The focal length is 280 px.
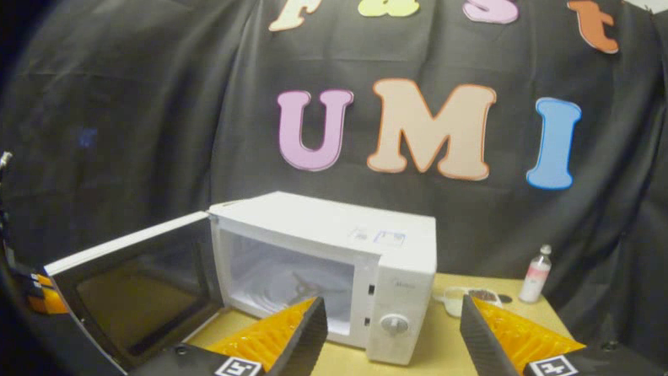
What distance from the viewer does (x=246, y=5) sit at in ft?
2.994

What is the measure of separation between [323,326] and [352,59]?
873 millimetres

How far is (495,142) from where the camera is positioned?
0.672m

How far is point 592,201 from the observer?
1.835 feet

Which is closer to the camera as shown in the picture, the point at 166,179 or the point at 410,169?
the point at 410,169

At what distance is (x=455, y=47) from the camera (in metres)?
0.662

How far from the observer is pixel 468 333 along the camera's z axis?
0.378 feet

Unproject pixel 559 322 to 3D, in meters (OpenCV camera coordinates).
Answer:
(0.563, 0.418, 0.433)

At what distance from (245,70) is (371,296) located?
3.269ft

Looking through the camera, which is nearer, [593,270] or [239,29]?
[593,270]

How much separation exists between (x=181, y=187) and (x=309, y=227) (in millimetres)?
755

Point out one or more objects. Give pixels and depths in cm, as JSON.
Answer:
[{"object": "microwave", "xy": [394, 258], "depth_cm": 37.3}, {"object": "small bottle", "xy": [536, 273], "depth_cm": 55.4}, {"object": "little dish", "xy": [455, 307], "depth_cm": 57.9}]

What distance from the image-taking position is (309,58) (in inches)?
33.70

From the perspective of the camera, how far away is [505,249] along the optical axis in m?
0.712

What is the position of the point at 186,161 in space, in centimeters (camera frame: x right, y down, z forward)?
(-58.9, -11.4, 94.4)

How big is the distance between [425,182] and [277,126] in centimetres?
55.9

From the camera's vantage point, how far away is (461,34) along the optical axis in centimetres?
64.6

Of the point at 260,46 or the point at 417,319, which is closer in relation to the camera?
the point at 417,319
